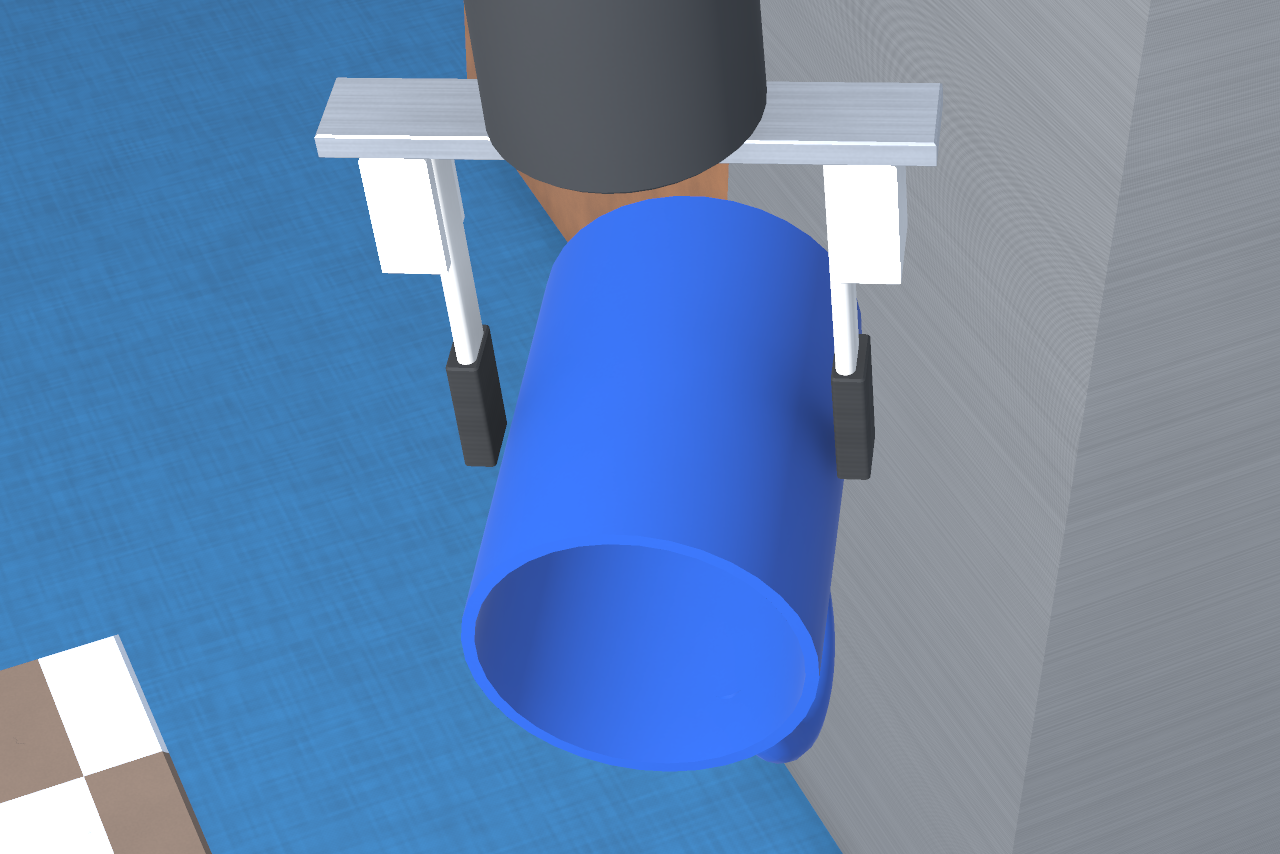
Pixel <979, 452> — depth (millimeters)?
about 1382 mm
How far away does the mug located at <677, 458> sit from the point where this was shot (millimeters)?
about 559 mm
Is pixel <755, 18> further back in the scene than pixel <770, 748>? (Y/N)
N
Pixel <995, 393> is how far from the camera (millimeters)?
about 1346 mm
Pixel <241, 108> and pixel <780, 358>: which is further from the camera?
pixel <241, 108>
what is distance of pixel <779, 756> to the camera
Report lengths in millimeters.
about 613 mm
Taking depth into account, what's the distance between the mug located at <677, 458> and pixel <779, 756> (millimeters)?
about 92 mm
